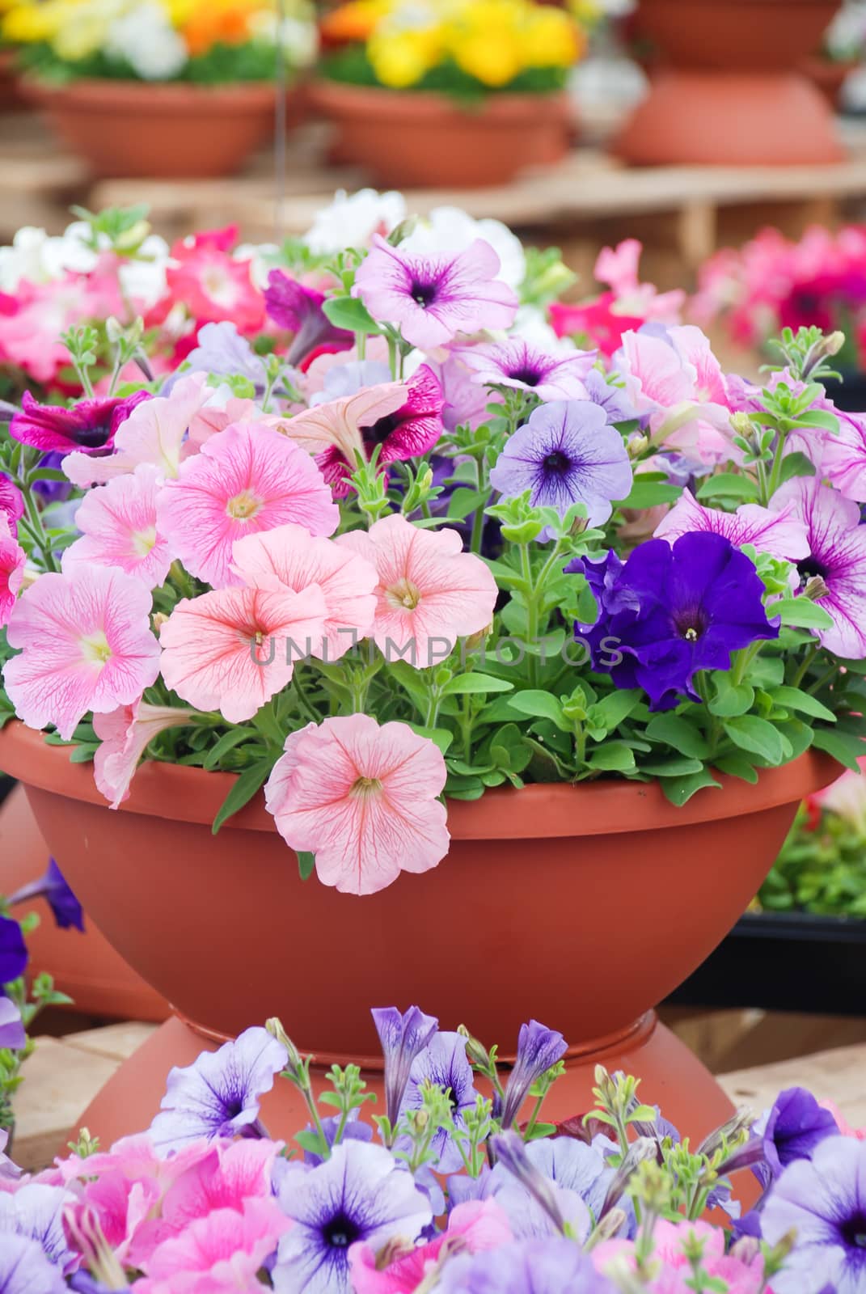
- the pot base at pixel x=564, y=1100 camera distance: 96 cm
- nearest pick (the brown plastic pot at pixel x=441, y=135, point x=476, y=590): point x=476, y=590
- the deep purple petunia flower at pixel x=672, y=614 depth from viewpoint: 87 cm
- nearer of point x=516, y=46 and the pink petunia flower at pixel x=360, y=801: the pink petunia flower at pixel x=360, y=801
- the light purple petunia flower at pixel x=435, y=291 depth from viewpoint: 94 cm
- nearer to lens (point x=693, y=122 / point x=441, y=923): point x=441, y=923
